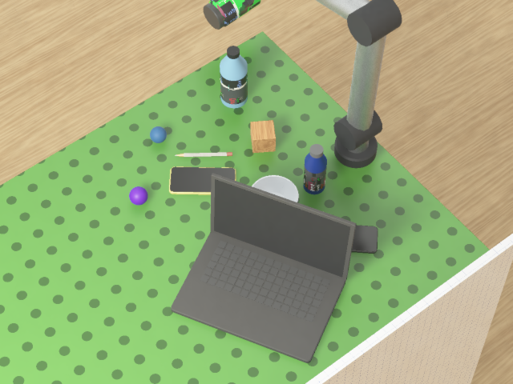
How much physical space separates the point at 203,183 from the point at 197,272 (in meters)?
0.240

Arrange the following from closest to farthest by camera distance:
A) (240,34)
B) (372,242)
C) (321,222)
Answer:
1. (321,222)
2. (372,242)
3. (240,34)

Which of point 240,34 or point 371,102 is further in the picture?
point 240,34

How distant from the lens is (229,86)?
2.897 m

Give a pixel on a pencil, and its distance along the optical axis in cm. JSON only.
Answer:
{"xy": [205, 154], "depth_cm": 287.5}

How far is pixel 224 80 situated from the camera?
2890 mm

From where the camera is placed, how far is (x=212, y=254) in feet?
8.913

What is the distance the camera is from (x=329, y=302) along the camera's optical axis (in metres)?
2.650

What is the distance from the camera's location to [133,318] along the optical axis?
2640mm

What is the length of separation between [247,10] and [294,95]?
9.31 inches

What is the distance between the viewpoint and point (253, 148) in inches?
113.05

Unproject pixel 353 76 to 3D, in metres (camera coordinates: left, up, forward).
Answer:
(-0.209, 0.249, 2.639)

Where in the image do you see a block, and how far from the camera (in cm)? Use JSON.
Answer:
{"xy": [263, 136], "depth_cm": 284.9}

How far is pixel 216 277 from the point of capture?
2.683m

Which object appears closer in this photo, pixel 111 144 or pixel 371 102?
pixel 371 102

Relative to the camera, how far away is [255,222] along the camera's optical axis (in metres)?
2.655

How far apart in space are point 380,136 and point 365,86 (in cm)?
143.8

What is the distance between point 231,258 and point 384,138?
1.462 metres

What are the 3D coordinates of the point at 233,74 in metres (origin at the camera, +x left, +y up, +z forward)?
(0.053, 0.275, 2.860)
